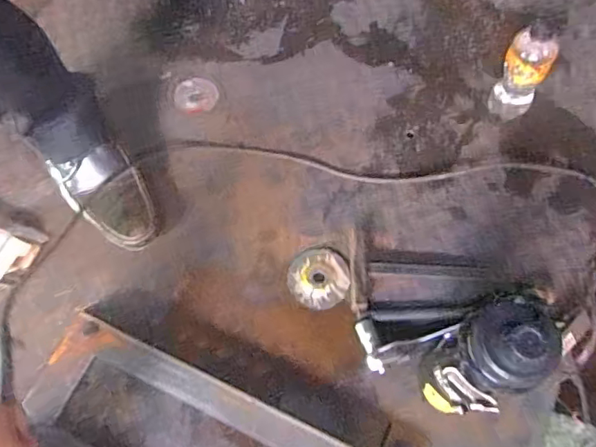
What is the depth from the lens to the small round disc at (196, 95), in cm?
81.5
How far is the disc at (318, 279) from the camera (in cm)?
69.6
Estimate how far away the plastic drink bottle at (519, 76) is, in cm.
72.8
